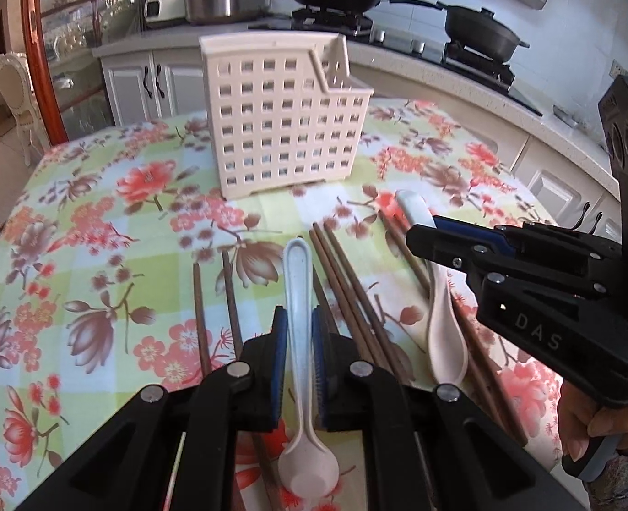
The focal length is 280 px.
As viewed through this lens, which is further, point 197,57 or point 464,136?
point 197,57

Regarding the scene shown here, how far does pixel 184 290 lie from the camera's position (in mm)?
203

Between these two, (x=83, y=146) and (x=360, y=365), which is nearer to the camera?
(x=360, y=365)

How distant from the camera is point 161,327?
0.181 meters

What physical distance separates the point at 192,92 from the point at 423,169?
0.771 m

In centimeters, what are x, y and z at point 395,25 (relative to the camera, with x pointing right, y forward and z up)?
(33.9, 80.8, 90.1)

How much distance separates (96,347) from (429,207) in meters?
0.351

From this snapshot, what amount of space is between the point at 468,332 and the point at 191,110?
3.181 feet

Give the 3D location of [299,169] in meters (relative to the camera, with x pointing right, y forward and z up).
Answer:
(-0.014, 0.272, 0.086)

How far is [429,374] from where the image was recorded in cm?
18.4

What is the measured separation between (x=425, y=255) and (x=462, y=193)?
0.240 meters

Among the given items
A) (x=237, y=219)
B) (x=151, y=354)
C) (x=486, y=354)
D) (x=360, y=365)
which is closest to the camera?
(x=360, y=365)

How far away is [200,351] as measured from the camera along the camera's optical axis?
172 mm

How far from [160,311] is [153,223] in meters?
0.098

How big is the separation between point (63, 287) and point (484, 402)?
370 millimetres

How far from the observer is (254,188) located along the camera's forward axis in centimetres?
26.8

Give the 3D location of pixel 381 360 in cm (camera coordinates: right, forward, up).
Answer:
(4.7, 18.2, -7.3)

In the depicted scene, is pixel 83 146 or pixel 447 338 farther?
pixel 83 146

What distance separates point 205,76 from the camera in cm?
16.8

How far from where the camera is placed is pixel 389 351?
0.188 meters

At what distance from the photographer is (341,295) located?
0.702ft

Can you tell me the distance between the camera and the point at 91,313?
0.174 m

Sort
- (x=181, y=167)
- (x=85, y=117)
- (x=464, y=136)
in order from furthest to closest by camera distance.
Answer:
(x=85, y=117)
(x=464, y=136)
(x=181, y=167)
